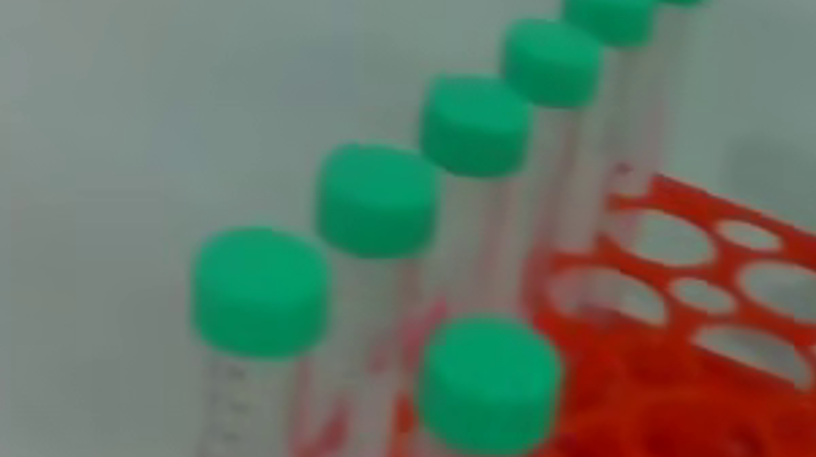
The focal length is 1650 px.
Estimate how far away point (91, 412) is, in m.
0.393
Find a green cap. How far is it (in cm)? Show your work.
Location: (493, 376)
Edges: (420, 387), (558, 387)
Size in the image = 558 - 420 = 138 px
Actual size ≈ 2.0 cm
Depth = focal length × actual size / size in the image = 1650 × 2.0 / 138 = 23.9 cm
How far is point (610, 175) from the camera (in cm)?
38.6
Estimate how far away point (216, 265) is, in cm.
24.3
